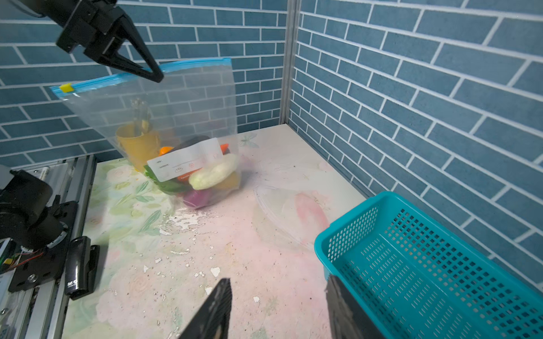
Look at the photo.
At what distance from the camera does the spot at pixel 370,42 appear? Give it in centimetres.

48.1 centimetres

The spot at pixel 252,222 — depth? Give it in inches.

19.5 inches

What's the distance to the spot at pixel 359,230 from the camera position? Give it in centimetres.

43.7 centimetres

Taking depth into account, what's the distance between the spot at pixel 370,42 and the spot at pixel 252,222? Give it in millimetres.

521 millimetres

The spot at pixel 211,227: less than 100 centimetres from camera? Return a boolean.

true

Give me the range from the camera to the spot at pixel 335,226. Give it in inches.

14.9 inches

